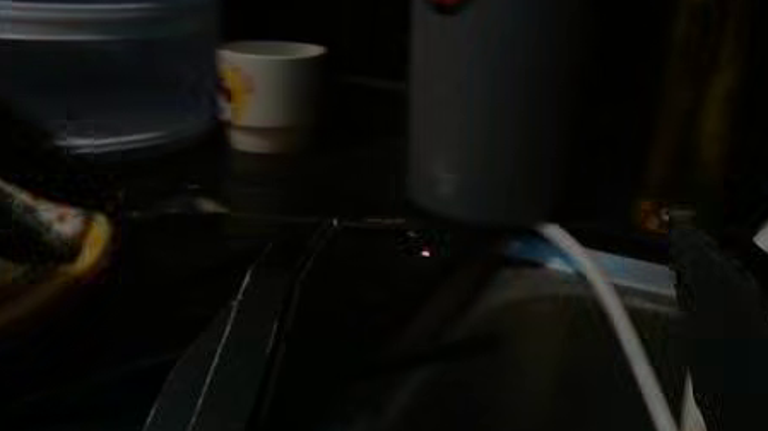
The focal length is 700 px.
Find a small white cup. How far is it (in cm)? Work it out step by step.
Location: (269, 79)
Edge pixels: (219, 97), (317, 97)
Span in the image = 317 - 219 = 98 px
True span ≈ 7.7 cm
Distance from the camera = focal length · true span / span in the image = 700 · 7.7 / 98 = 55.0 cm
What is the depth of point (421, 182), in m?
0.466
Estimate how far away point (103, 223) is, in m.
0.353
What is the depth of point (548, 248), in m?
0.464
